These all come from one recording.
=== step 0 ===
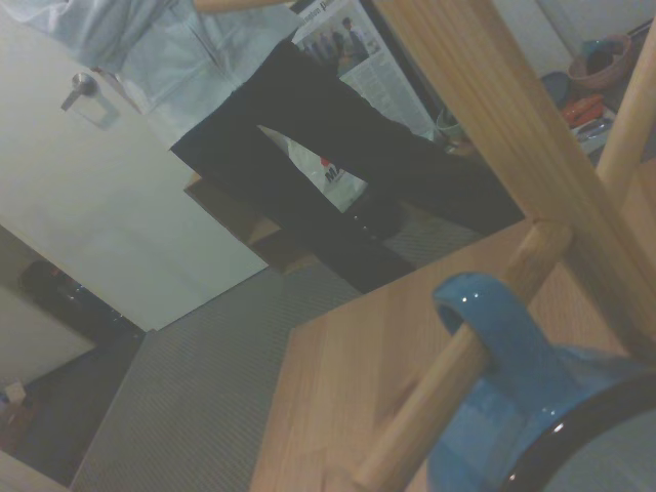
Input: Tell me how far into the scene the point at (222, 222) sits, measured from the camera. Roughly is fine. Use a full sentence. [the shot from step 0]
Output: Along the camera's viewing axis, the point at (222, 222) is 2.5m out.
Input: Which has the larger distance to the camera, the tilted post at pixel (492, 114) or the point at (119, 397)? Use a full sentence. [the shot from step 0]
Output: Of the tilted post at pixel (492, 114) and the point at (119, 397), the one farther from the camera is the point at (119, 397).
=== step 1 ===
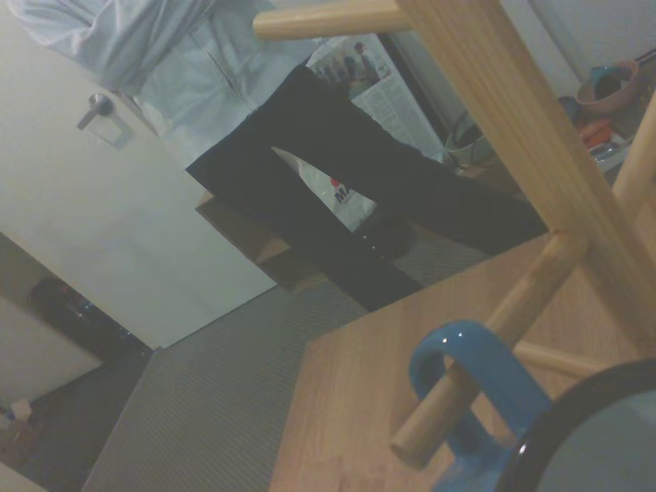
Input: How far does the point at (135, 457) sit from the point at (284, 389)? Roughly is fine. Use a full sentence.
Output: In the real scene, the point at (284, 389) and the point at (135, 457) are separated by 0.8m, point to point.
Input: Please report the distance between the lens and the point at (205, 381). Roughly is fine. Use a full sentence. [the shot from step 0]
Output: The estimated depth of the point at (205, 381) from the camera is 2.4m.
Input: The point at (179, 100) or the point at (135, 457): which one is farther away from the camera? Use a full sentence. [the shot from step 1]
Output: Between the point at (179, 100) and the point at (135, 457), the greater distance from the camera belongs to the point at (135, 457).
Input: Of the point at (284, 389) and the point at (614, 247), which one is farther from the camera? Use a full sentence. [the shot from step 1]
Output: Of the point at (614, 247) and the point at (284, 389), the more remote from the camera is the point at (284, 389).
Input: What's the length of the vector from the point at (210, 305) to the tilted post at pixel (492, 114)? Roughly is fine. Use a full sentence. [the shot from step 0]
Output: The direct distance between the point at (210, 305) and the tilted post at pixel (492, 114) works out to 2.8m.
